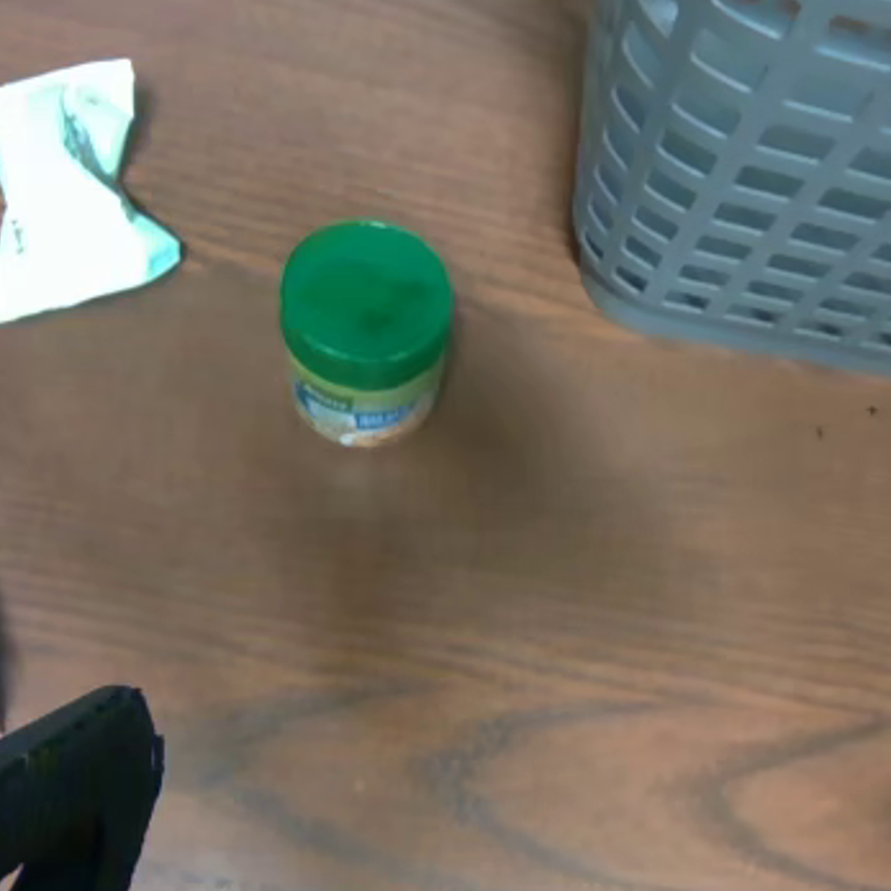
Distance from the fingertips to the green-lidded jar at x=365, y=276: 25.9 centimeters.
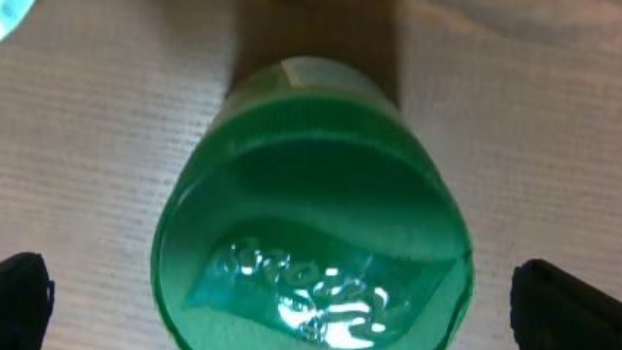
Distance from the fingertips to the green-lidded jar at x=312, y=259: 0.8 centimeters.
